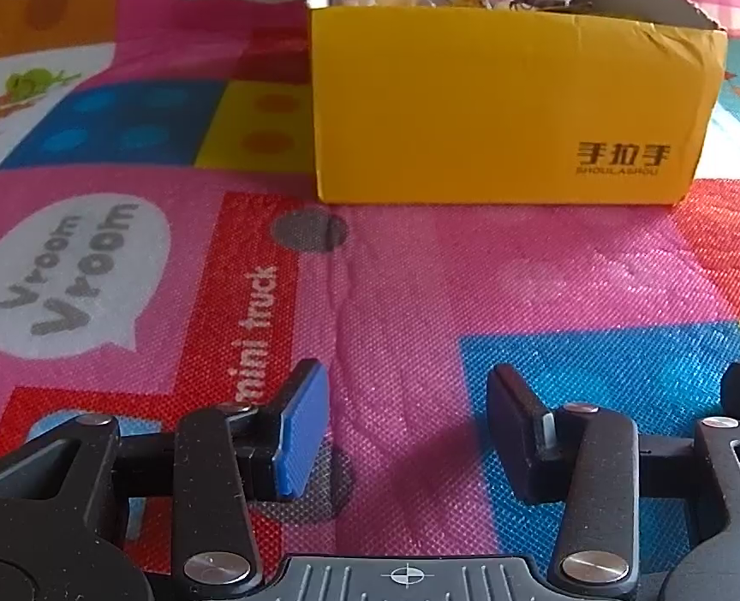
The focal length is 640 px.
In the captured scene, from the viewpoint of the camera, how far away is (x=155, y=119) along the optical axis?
29.2cm

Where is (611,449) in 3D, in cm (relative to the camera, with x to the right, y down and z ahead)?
(3.5, 2.2, 8.7)

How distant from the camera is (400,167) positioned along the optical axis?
232 mm

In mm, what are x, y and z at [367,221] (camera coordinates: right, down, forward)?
(-1, -29, 235)

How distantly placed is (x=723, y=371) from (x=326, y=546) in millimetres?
131

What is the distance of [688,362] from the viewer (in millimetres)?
182

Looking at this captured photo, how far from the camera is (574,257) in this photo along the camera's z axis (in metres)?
0.222

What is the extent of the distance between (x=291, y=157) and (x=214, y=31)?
193 millimetres

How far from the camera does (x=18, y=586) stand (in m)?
0.057

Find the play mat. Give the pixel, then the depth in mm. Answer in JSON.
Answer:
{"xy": [487, 279], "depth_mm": 212}

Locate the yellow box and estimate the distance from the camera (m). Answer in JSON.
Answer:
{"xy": [514, 106], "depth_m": 0.216}

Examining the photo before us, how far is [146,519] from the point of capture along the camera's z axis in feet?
0.426

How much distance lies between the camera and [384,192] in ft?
0.784

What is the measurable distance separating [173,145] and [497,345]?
0.173 meters

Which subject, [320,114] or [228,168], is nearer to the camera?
[320,114]

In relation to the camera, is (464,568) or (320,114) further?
(320,114)

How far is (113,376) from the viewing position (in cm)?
16.9

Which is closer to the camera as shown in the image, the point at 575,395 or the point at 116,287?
the point at 575,395

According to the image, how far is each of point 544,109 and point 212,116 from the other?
0.532 feet
